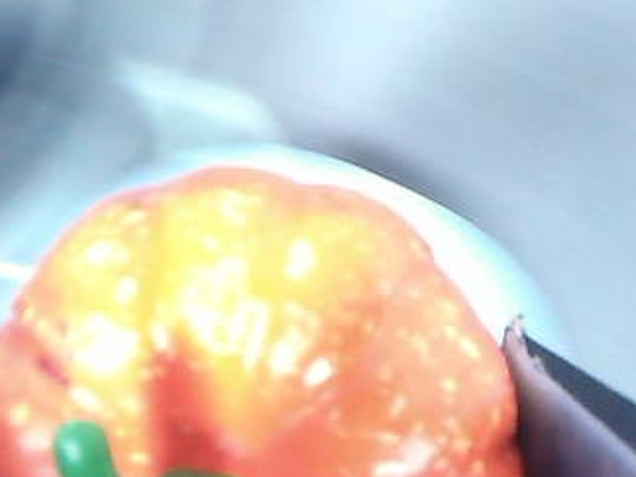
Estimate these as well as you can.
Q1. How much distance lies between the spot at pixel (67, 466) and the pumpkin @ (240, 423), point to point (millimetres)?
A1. Around 19 mm, point to point.

